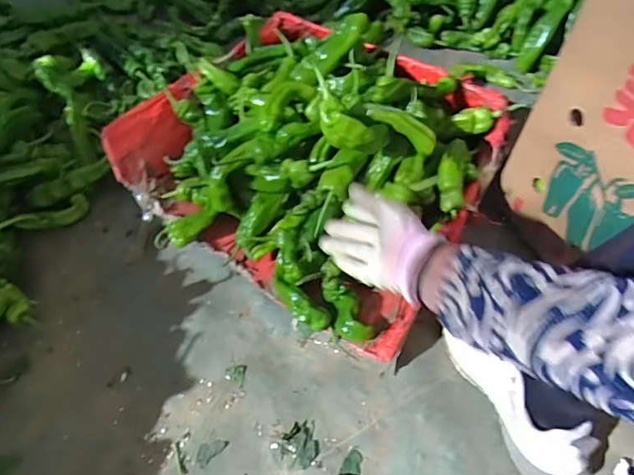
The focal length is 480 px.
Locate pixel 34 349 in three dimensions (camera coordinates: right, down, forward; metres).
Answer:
(-0.436, 0.173, 0.748)

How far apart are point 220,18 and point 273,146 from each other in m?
0.603

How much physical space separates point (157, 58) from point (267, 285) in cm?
61.4

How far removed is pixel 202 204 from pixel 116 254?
0.185 metres

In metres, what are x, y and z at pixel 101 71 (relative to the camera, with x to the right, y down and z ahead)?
(-0.439, -0.338, 0.986)

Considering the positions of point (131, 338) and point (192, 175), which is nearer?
point (131, 338)

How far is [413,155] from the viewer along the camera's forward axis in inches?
27.76

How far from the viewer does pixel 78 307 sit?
2.601 feet

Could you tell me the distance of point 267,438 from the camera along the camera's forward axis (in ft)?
2.168

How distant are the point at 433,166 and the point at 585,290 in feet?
1.417

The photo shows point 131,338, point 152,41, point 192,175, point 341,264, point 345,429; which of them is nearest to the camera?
point 341,264

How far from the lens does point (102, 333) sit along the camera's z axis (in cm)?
76.3

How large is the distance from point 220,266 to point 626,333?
24.15 inches

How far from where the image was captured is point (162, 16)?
3.942 ft

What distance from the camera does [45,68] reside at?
3.050 feet

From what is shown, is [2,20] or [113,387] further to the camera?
[2,20]

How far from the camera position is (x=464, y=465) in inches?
24.66

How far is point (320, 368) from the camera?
2.365 ft

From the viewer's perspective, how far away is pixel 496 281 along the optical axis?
15.84 inches

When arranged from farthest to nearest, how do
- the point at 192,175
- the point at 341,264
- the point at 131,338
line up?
the point at 192,175 → the point at 131,338 → the point at 341,264

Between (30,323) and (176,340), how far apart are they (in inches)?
8.67

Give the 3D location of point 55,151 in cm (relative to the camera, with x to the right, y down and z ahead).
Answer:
(-49.6, -16.3, 92.0)

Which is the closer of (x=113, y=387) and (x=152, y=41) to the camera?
(x=113, y=387)
